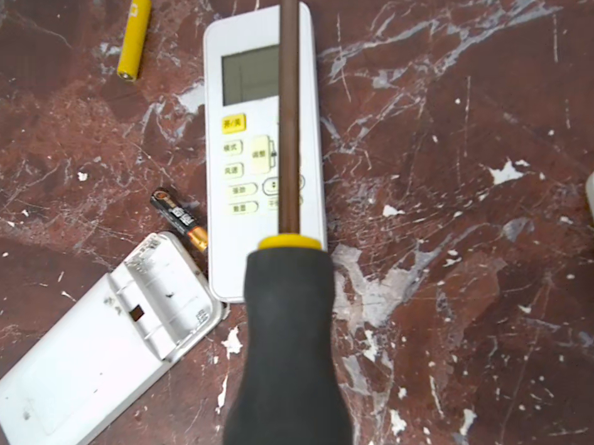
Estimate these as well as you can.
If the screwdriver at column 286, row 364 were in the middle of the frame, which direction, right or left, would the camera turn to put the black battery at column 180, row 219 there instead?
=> Left.
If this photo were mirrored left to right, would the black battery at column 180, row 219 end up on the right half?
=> Yes.
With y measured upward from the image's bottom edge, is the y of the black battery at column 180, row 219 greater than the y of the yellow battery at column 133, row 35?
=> No.
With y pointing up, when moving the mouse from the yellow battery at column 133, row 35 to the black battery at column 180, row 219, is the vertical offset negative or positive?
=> Negative.
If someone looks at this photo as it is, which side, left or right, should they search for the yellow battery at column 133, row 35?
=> Left.
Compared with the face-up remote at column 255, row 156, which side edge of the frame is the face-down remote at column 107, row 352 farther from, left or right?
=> Right.
